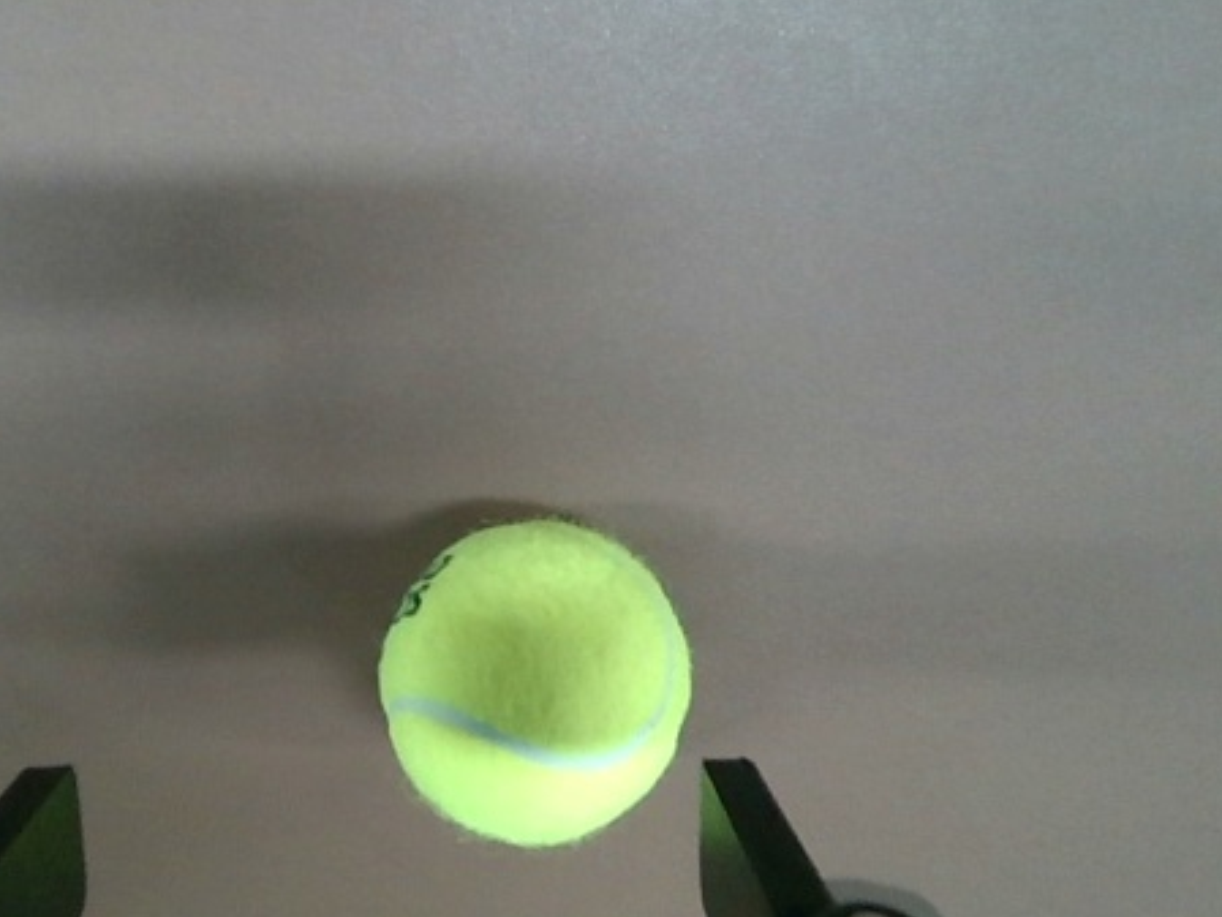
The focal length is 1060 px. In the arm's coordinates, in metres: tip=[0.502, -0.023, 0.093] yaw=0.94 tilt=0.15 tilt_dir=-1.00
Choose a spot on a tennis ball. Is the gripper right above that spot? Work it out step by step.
Tennis ball: at (534, 678)
Going straight down, the gripper lands at: (421, 617)
Error right in the image ≈ 0.023 m
Error up in the image ≈ -0.006 m
Image right, in the arm's axes = (cos(yaw), sin(yaw)) = (cos(0.94), sin(0.94)) = (0.590, 0.808)
Image up, in the arm's axes = (-sin(yaw), cos(yaw)) = (-0.808, 0.590)
Move = error right · image right + error up · image up = 0.023 · (0.590, 0.808) + (-0.006) · (-0.808, 0.590) = (0.018, 0.015) m
Goal = tip + move = (0.502, -0.023) + (0.018, 0.015) = (0.520, -0.008) m
Distance to move = √(0.018² + 0.015²) = 0.023 m
Lined up (within 0.02 m)? 0.023 ≥ 0.02, so no
